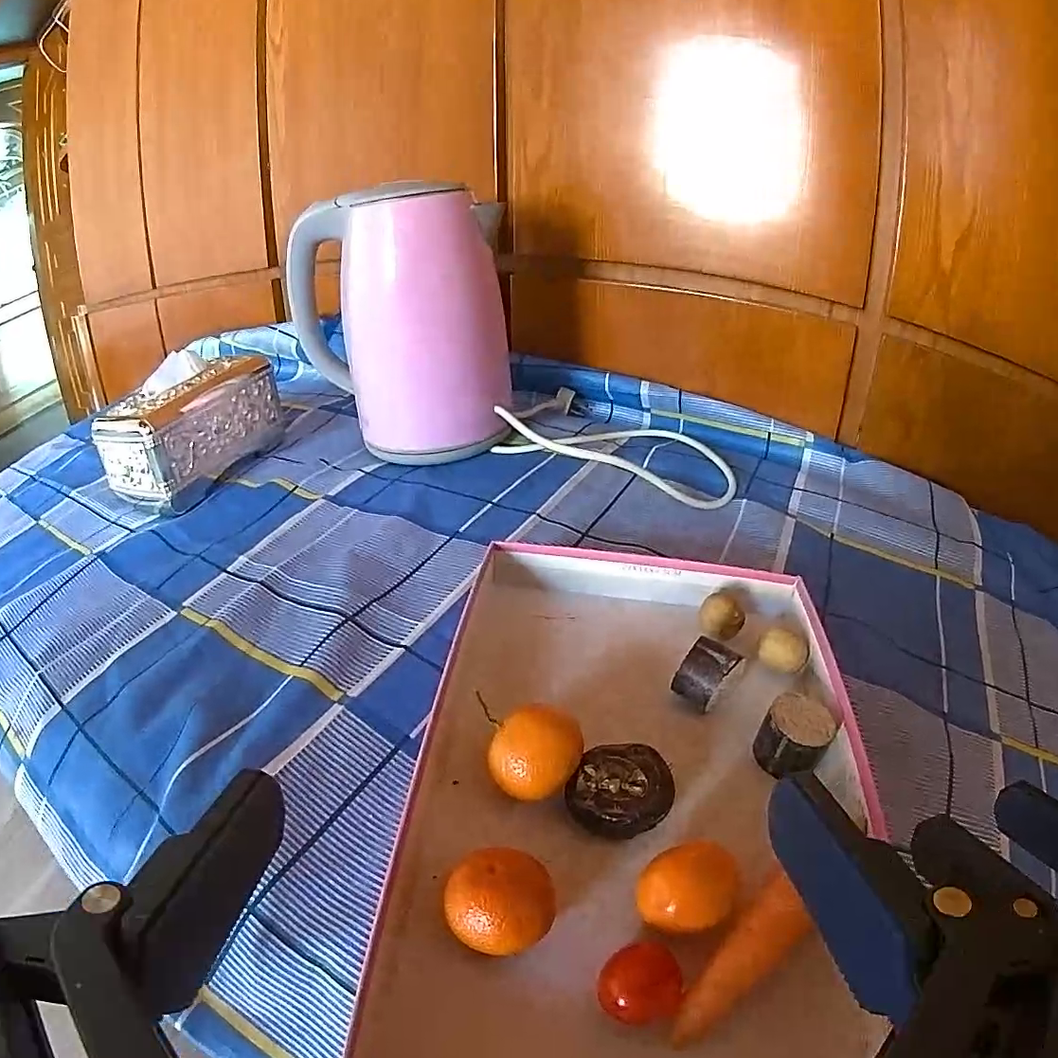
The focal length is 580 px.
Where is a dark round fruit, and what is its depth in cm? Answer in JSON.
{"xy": [618, 788], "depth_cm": 21.6}
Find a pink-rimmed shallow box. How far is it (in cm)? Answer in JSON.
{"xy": [436, 729], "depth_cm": 23.4}
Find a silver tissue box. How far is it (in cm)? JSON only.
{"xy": [189, 431], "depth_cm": 43.4}
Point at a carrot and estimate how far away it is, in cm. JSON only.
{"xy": [739, 957], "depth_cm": 15.8}
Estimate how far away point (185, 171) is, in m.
0.624
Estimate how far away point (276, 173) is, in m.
0.585
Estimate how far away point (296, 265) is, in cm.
42.1
